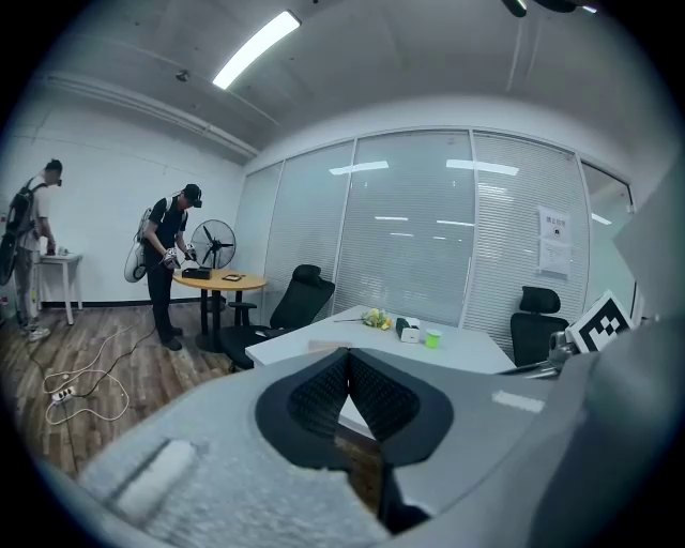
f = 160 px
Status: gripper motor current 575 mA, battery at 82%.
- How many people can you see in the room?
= There are two people in the room.
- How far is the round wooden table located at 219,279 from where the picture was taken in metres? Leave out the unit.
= 1.29
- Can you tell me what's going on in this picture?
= In an office with frosted glass partitions, two people wearing caps and backpacks stand at tables on the far side of the room, seen past a dark gripper in the foreground.
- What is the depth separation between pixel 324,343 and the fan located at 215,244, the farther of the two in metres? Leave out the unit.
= 1.48
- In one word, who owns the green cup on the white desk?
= Unknown
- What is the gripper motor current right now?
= The gripper motor current is 575 mA.
